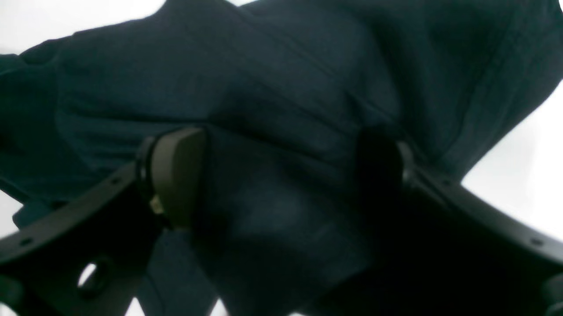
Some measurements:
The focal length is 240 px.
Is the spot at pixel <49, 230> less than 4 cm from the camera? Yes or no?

No

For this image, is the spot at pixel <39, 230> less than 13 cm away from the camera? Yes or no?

Yes

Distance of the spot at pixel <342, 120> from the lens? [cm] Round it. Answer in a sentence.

It's roughly 10 cm from the lens.

